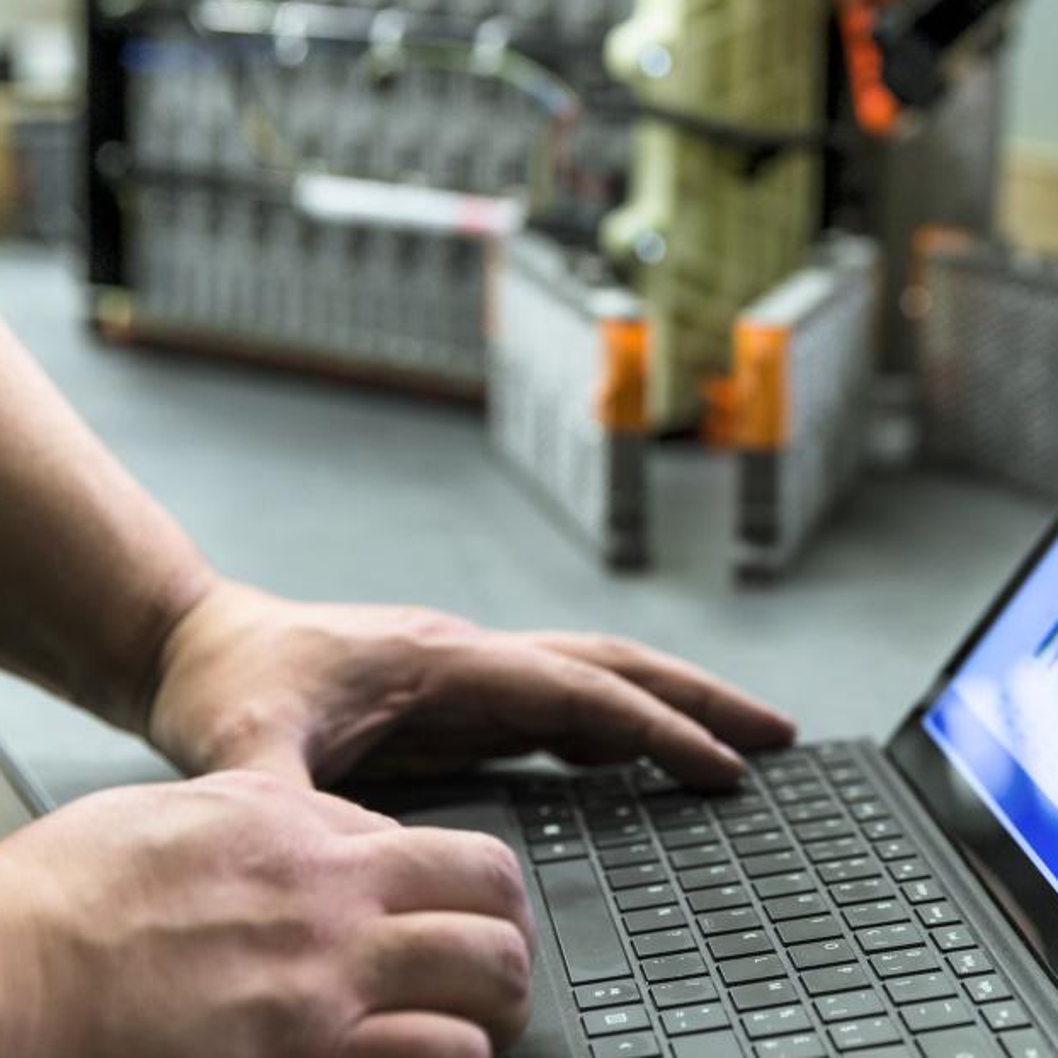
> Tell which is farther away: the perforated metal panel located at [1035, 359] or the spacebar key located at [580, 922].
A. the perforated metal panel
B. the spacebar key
A. the perforated metal panel
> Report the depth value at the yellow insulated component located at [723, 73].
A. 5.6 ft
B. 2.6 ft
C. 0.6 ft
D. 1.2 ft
A. 5.6 ft
